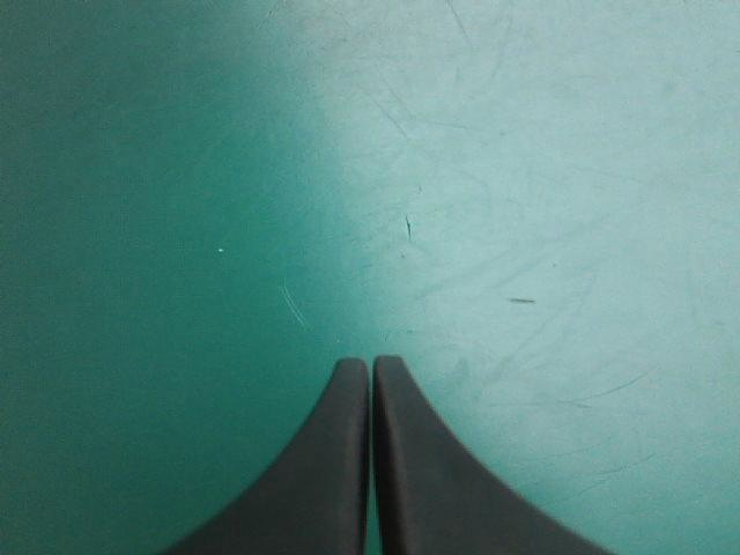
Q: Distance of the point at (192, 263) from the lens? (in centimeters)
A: 21.9 centimeters.
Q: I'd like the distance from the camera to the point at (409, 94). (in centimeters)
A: 22.9 centimeters.
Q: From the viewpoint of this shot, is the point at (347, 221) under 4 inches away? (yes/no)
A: No.
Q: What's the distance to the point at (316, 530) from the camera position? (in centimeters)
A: 6.2 centimeters.
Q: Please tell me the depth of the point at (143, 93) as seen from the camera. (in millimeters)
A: 240 millimeters.
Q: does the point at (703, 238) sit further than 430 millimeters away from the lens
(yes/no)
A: No.
